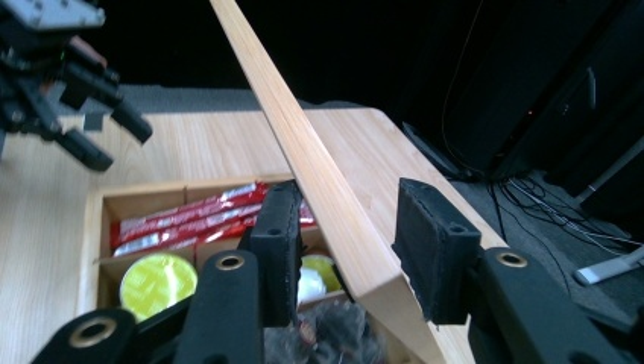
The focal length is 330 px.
Let me know whether the surface at (318, 276) is farther from the camera than 0.1 meters. Reply YES or NO. -> YES
Can you see whether the surface at (524, 87) or the surface at (102, 263) is farther from the camera? -> I'd go with the surface at (524, 87).
Give me the depth of the surface at (596, 307). -> 1.32 meters.
Give me the direct distance from the surface at (524, 87) to the surface at (192, 125). -> Straight line: 1.41 meters.
